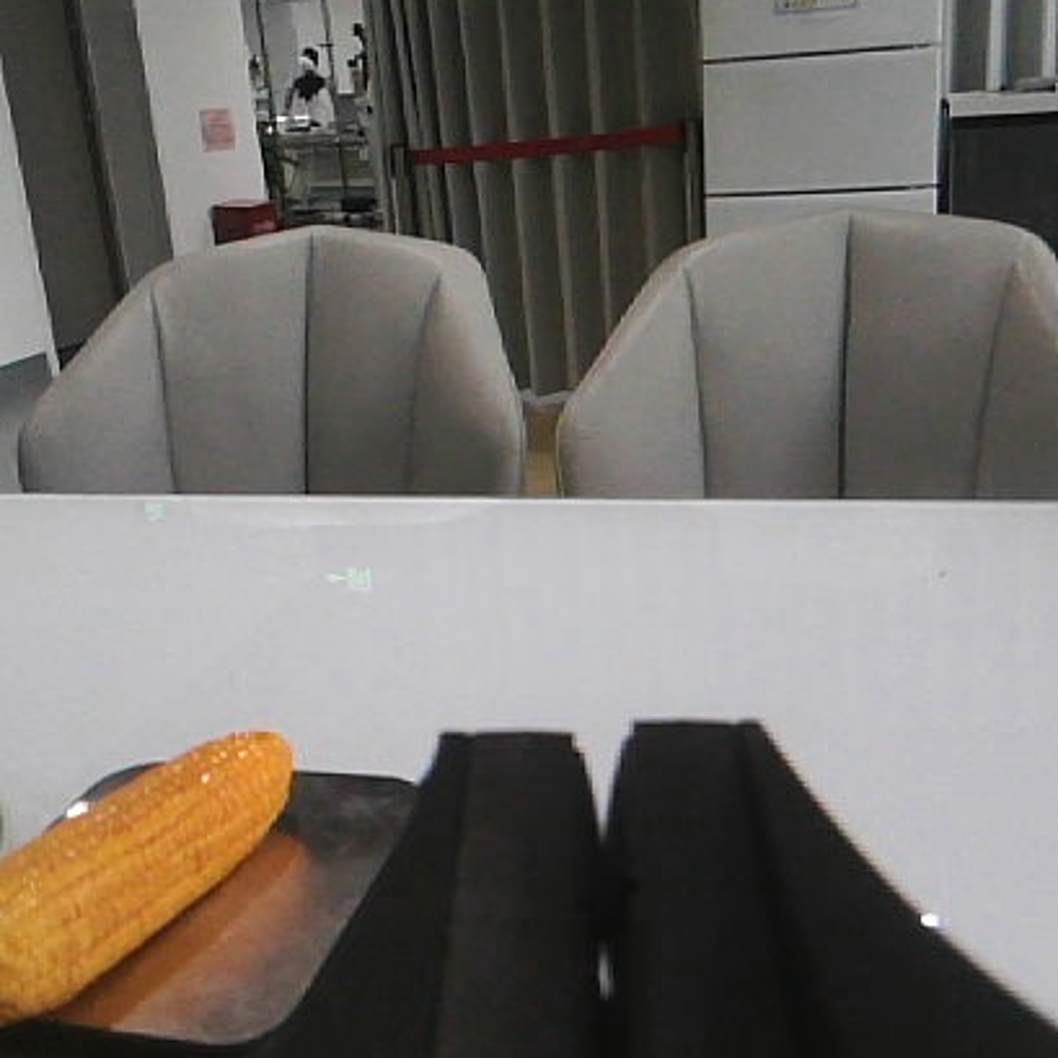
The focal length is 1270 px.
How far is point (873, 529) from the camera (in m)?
0.828
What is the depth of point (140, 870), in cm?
39.5
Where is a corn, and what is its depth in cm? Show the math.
Pixel: (76, 898)
Edge pixels: (76, 817), (161, 928)
Apparent size = sqrt((161 - 76)^2 + (928 - 817)^2) = 140 px
Physical size: about 4.3 cm
Depth = focal length * physical size / apparent size = 1270 * 4.3 / 140 = 39.0 cm
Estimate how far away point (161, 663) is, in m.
0.705
